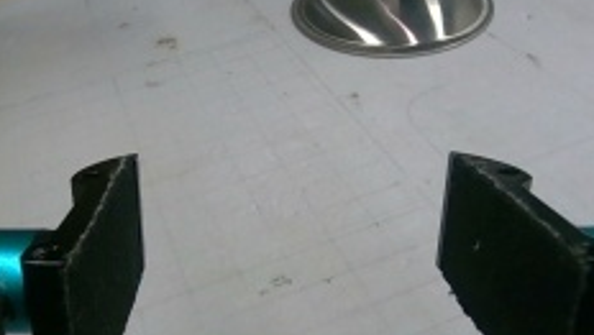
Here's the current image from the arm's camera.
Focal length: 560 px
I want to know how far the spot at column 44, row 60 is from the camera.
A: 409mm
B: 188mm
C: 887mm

A

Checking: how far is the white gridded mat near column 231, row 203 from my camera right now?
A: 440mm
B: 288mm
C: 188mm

B

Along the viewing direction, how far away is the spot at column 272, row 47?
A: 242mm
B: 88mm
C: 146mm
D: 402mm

D

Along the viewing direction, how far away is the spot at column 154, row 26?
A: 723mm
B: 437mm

B

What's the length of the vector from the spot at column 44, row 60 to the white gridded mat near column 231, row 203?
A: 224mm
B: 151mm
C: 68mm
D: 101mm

A

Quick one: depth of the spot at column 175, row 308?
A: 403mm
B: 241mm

B

